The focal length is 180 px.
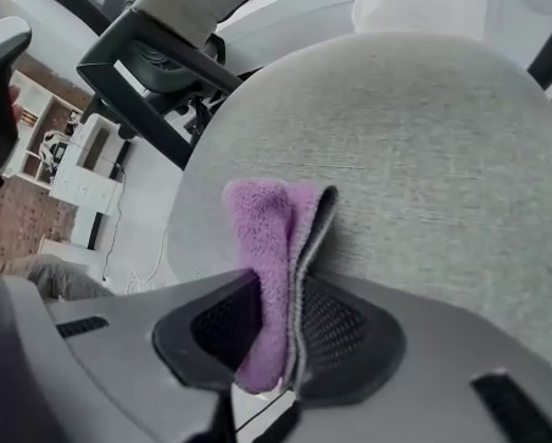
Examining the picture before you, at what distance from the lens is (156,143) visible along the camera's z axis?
0.21 meters

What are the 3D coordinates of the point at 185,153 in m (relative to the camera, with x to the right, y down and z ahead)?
(-0.139, -0.099, 0.251)

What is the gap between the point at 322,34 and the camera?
491 mm

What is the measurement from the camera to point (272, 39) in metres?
0.58

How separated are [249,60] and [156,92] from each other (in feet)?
1.93

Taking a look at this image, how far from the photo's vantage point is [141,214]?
1368 millimetres

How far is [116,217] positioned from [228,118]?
2.17m

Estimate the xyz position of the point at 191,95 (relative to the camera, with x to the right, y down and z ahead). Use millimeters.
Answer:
(-329, -459, 555)

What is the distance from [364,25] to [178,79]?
1.855ft

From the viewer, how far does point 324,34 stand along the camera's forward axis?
48.9cm

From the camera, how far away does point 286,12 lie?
0.43 metres

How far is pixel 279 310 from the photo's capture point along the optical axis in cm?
10.4

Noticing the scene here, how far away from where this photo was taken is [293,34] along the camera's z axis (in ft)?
1.73

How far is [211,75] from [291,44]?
67.8 centimetres

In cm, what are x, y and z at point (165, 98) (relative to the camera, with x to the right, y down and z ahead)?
(-39.5, -40.5, 48.7)

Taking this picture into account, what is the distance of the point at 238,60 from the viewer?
744mm
